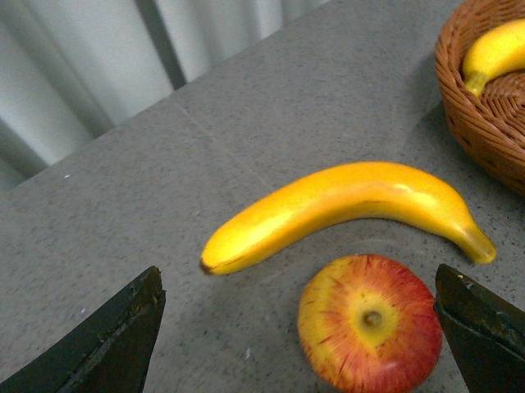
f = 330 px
Operator: How far is the wicker basket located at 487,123 from my fingertips?
Robot: 19.0 centimeters
Operator: Before grasping the apple, does the gripper need to go left? True or false?
Robot: false
Operator: Which way to the banana located at 334,196 from the tool tip, left or right?
Robot: right
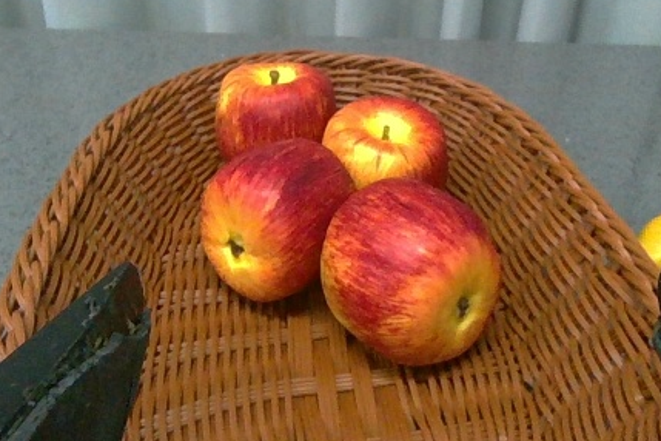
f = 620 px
Operator: How far is the red apple located at 273,100 from my fingertips?
Robot: 22.9 centimeters
Operator: Before grasping the wicker basket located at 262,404, does the gripper need to go left? True or false?
Robot: true
